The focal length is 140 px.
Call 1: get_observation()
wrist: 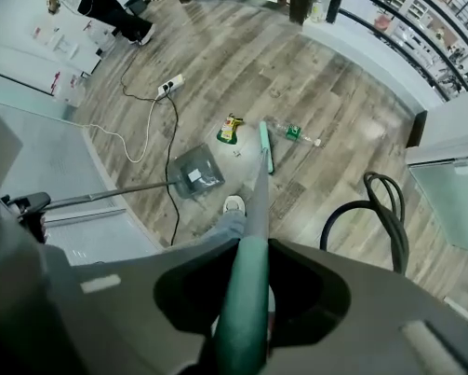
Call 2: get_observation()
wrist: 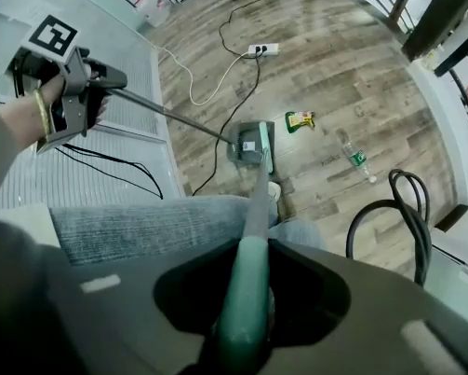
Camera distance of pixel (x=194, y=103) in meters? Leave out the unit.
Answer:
0.929
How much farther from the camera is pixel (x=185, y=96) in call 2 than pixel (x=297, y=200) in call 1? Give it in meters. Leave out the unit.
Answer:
0.286
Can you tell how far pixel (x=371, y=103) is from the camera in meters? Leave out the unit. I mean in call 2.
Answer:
0.472
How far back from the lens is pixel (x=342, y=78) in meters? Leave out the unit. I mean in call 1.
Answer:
0.549
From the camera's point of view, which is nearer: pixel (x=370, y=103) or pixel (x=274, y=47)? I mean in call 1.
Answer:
pixel (x=370, y=103)
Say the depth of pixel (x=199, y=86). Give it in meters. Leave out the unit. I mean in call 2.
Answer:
0.905
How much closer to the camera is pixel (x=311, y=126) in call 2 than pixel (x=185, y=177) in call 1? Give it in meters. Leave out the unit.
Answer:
0.185
